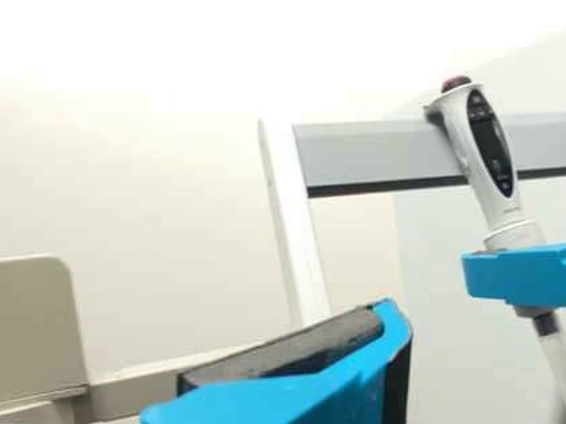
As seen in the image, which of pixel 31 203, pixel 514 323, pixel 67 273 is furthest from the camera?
pixel 31 203

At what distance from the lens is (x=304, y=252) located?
1.173 ft

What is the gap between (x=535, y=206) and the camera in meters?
0.53

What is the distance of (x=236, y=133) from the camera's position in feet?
2.96

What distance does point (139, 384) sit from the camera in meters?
0.30

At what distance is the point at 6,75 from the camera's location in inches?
33.47

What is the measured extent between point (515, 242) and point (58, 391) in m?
0.27

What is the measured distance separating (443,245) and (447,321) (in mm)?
87

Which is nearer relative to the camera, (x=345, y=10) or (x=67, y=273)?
(x=67, y=273)

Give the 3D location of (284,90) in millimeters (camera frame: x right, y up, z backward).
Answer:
(3, 191, -930)

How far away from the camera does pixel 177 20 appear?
91.5cm

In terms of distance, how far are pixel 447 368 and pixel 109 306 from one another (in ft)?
1.51

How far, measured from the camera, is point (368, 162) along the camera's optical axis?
39.8 centimetres

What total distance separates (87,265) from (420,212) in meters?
0.46

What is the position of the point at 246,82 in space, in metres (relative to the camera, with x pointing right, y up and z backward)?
(-0.055, 0.200, -0.920)

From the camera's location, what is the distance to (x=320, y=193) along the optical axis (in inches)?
15.33

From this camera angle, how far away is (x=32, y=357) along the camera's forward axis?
0.28 meters

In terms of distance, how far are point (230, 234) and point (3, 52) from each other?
0.40 meters

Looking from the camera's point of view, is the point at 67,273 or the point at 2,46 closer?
the point at 67,273

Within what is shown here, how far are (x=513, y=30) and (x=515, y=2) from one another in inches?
2.00

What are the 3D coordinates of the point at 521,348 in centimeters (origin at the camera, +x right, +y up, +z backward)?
(23.5, -13.5, -55.9)

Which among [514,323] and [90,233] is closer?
[514,323]

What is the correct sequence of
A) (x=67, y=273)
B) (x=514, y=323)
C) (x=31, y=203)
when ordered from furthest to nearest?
(x=31, y=203) > (x=514, y=323) > (x=67, y=273)
